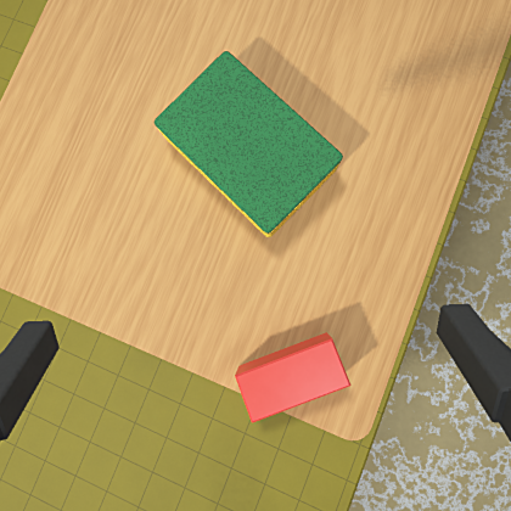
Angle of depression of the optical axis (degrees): 86
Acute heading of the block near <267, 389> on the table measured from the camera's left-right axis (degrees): 21
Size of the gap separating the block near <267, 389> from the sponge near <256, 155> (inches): 3.0
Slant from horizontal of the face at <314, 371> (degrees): 0
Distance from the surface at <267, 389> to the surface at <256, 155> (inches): 5.9
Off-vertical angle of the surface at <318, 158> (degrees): 90
